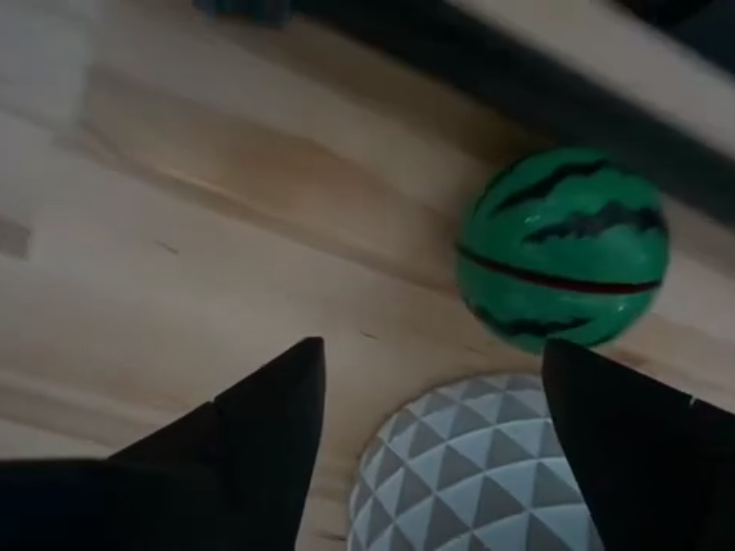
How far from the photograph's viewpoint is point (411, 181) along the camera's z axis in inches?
6.73

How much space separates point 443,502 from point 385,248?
0.286ft

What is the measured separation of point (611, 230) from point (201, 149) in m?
0.128

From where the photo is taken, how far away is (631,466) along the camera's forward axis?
0.072 m

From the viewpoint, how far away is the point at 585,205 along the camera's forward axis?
135 millimetres

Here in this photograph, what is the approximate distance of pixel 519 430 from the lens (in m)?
0.168

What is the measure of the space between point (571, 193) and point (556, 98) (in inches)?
1.18

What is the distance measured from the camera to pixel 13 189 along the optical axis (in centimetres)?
16.3

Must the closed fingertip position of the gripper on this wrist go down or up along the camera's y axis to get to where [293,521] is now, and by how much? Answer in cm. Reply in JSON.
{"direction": "down", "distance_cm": 2.2}

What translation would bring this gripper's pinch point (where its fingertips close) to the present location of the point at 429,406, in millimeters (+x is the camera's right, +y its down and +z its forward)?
(10, 32, 88)

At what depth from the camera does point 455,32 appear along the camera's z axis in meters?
0.133

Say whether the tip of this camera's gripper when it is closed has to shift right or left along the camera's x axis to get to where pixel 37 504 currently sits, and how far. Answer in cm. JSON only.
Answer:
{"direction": "left", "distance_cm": 3.9}

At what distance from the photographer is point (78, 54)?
0.488ft

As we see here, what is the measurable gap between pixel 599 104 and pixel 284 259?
11.4 centimetres

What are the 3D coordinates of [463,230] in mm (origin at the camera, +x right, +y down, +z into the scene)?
(31, -14, 157)

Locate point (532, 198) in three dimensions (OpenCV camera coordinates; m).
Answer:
(0.047, -0.022, 0.139)

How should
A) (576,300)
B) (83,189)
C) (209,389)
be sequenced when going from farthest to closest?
(209,389), (83,189), (576,300)

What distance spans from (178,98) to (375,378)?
0.409 ft

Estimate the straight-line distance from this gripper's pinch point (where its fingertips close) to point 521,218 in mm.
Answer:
56

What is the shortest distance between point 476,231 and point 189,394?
130mm

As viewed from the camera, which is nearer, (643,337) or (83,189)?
(83,189)

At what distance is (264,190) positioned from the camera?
0.169 m

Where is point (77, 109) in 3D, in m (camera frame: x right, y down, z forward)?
(-0.088, -0.051, 0.155)

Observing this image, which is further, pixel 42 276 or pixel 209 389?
pixel 209 389

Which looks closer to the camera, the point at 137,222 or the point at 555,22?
the point at 555,22

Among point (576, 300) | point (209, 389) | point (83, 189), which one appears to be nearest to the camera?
point (576, 300)

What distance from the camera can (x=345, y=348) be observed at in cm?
19.6
